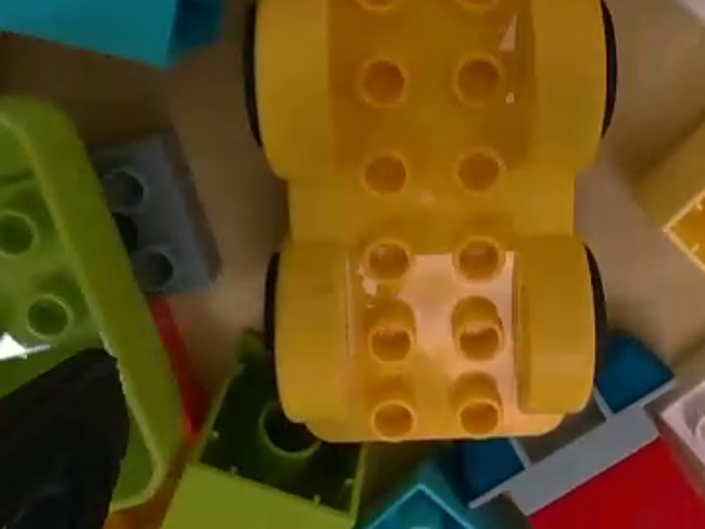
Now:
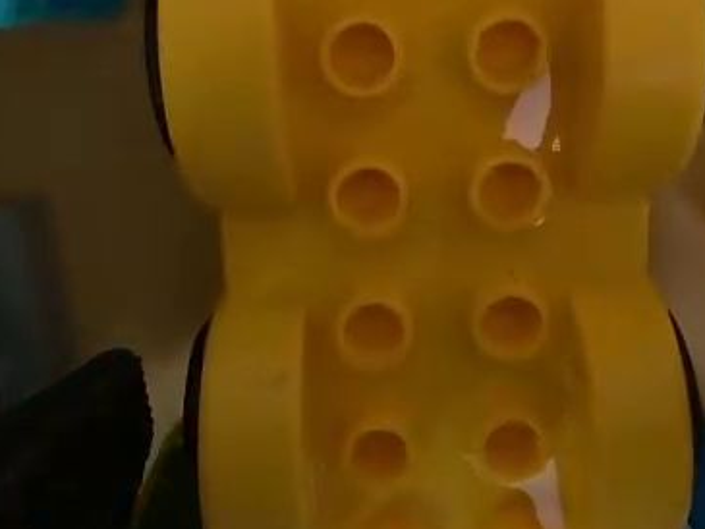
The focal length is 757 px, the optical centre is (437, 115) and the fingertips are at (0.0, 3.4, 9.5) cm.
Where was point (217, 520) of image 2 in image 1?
[285, 382]
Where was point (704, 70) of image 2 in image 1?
[601, 95]
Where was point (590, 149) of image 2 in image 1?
[529, 146]
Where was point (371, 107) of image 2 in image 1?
[388, 115]
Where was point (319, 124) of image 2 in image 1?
[355, 126]
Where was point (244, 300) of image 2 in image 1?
[302, 240]
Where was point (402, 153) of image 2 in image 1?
[408, 146]
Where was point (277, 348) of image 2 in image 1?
[323, 272]
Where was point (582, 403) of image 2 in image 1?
[524, 312]
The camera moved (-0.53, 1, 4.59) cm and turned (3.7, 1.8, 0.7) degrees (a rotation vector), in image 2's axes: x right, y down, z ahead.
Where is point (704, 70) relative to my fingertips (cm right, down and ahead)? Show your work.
Match in image 1: (601, 95)
Lens distortion: small
With the camera's turn undone = (601, 95) rotated by (-3.7, -1.8, -0.7) degrees = (576, 142)
Disparity in x = 576 - 704 = -128 px
Pixels from centre = 576 - 437 = 139 px
Depth = (focal length * move right - pixels from centre * move ahead) / disparity = (757 * (-0.53) - 139 * 4.59) / (-128) = (-401.21 - 638.01) / (-128) = -1039.22 / (-128) = 8.1 cm
Right of the camera = (x - centre x) * depth / focal length = (704 - 437) * 8.1 / 757 = 2.9 cm
Down from the camera = (y - centre y) * depth / focal length = (70 - 115) * 8.1 / 757 = -0.5 cm
From the fingertips = (right, down, depth) - fingertips = (2.9, -0.5, 8.1) - (0.0, 3.4, 9.5) = (2.9, -3.9, -1.4) cm
Is that point where the fingertips would close? no
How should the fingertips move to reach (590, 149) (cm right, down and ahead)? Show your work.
Match in image 1: (529, 146)
Lens distortion: small
With the camera's turn undone = (529, 146) rotated by (-3.7, -1.8, -0.7) degrees = (506, 194)
Disparity in x = 506 - 590 = -84 px
Pixels from centre = 506 - 437 = 69 px
Depth = (focal length * move right - pixels from centre * move ahead) / disparity = (757 * (-0.53) - 69 * 4.59) / (-84) = (-401.21 - 316.71) / (-84) = -717.92 / (-84) = 8.5 cm
Right of the camera = (x - centre x) * depth / focal length = (590 - 437) * 8.5 / 757 = 1.7 cm
Down from the camera = (y - centre y) * depth / focal length = (149 - 115) * 8.5 / 757 = 0.4 cm
From the fingertips = (right, down, depth) - fingertips = (1.7, 0.4, 8.5) - (0.0, 3.4, 9.5) = (1.7, -3.0, -1.0) cm
Is that point where the fingertips would close? no
